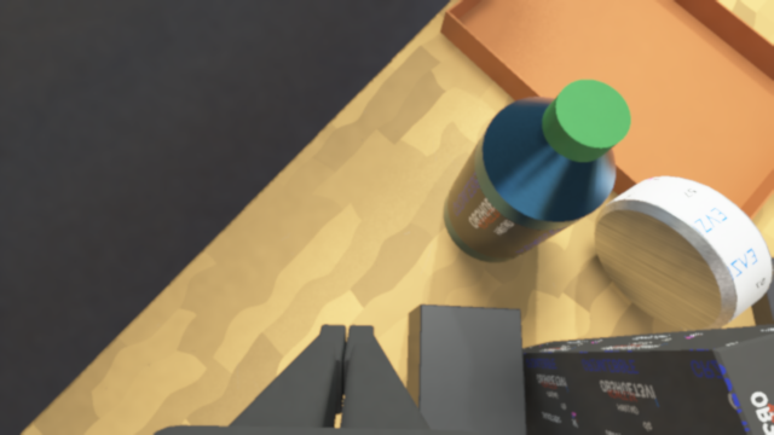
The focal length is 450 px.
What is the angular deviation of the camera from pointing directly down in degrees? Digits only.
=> 18
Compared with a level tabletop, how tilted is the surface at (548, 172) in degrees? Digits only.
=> 54
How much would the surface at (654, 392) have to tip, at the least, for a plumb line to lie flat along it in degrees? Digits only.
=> 0
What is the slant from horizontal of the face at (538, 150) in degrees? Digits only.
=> 54
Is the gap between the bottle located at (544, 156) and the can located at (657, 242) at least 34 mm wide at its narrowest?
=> no
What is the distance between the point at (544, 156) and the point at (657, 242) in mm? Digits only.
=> 99
